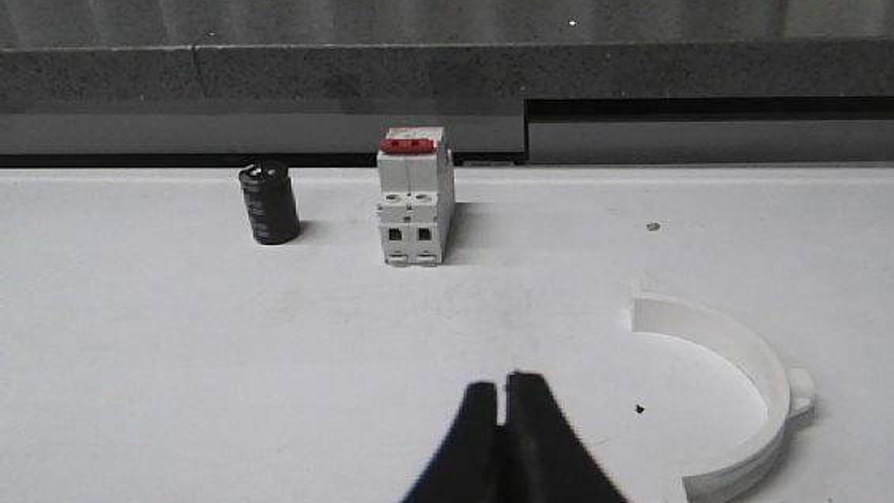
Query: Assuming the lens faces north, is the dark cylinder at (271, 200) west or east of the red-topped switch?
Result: west
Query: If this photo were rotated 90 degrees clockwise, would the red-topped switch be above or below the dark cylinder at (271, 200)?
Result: below
